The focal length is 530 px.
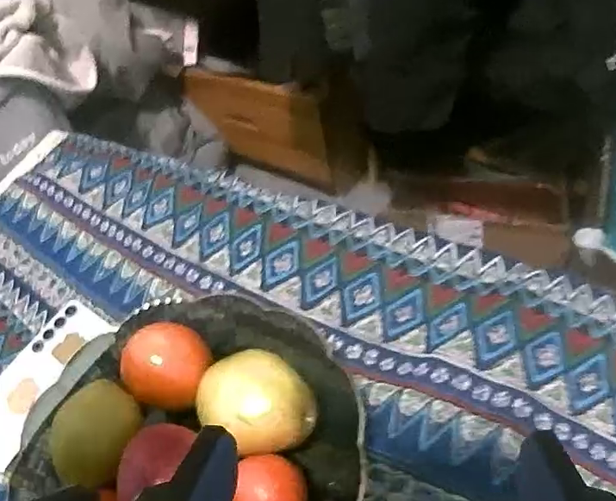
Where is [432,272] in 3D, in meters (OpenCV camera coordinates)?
(0.090, 0.016, 0.379)

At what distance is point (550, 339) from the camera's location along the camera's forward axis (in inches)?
12.39

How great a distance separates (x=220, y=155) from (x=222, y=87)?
140 millimetres

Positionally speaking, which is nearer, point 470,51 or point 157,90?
point 470,51

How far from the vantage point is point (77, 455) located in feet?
0.969

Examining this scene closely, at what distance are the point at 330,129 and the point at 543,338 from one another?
61.7cm

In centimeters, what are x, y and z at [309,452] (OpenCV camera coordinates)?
(-0.1, 11.7, 29.5)

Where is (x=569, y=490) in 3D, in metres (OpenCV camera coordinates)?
(0.048, 0.044, 0.083)

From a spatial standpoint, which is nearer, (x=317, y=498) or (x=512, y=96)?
(x=317, y=498)

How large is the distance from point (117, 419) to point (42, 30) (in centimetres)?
54.7

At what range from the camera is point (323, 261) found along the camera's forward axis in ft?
1.342

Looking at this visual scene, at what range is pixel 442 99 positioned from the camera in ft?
1.819

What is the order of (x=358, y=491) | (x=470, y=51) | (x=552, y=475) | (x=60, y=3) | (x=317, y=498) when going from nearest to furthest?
(x=552, y=475), (x=358, y=491), (x=317, y=498), (x=470, y=51), (x=60, y=3)

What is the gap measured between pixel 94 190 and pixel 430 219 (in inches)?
17.30

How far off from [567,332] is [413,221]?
44.0 cm

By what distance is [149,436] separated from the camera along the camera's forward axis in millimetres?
278

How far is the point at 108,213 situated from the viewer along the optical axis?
1.636 feet

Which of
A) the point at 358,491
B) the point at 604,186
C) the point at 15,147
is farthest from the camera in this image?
the point at 15,147

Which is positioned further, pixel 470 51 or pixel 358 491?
pixel 470 51

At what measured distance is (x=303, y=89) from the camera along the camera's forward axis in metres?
0.827

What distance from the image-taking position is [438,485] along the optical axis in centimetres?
27.2

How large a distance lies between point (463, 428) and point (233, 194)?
277 millimetres

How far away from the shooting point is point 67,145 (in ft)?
1.900
